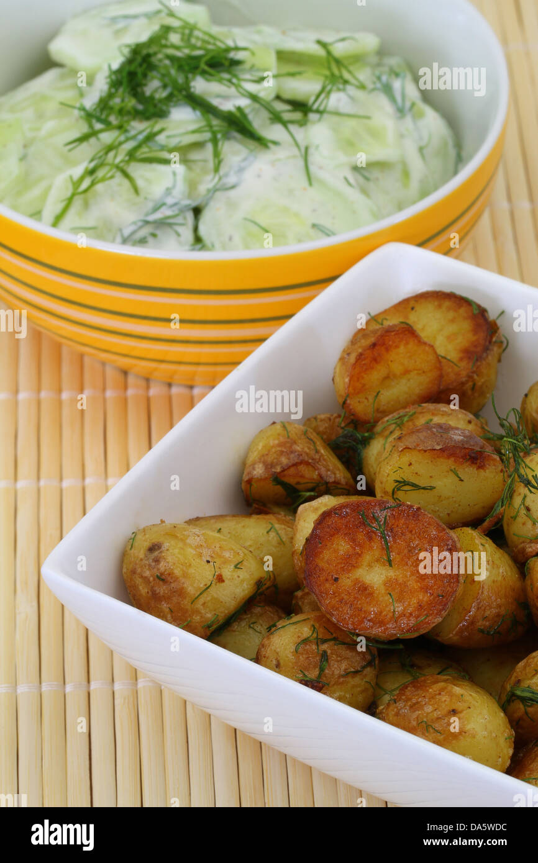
How far should the jaws open to grab the browned potato half located at (380, 567)?
0.037 meters

Estimate depth: the browned potato half located at (380, 567).
0.378 meters

